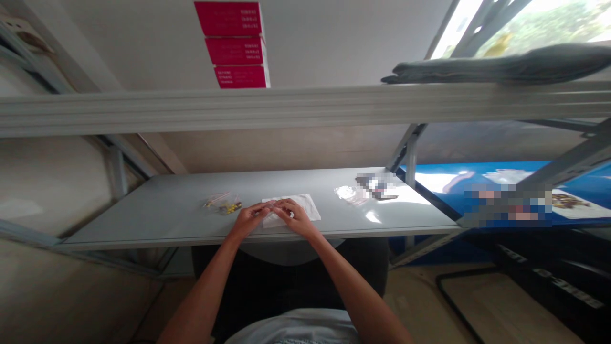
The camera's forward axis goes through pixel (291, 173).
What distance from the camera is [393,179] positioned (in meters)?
0.632

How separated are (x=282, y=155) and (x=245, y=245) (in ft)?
2.159

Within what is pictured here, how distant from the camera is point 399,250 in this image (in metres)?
0.683

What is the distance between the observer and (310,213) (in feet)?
1.576

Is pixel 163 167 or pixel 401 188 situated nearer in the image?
pixel 401 188

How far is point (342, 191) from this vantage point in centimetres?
57.3

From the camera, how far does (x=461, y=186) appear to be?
579mm

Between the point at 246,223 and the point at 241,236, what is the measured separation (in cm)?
4.3

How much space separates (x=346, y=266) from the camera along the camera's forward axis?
0.324m

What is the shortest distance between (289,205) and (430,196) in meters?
0.515

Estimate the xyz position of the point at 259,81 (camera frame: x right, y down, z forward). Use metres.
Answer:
(-0.071, -0.271, 0.340)

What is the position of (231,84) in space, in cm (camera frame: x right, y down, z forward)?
(-13.6, -26.5, 34.3)

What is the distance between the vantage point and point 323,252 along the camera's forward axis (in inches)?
13.57

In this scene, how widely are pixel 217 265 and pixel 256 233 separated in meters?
0.134

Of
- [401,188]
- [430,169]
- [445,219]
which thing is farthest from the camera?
[430,169]

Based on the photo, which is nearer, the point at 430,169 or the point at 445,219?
the point at 445,219

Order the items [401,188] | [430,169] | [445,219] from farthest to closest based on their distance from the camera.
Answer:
[430,169]
[401,188]
[445,219]

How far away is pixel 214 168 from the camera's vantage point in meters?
0.972

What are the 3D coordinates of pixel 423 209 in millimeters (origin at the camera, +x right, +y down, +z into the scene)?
(419, 155, 485)

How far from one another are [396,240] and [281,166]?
0.788 meters

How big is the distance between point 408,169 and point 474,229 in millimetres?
301

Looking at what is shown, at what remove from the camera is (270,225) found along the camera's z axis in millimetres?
446
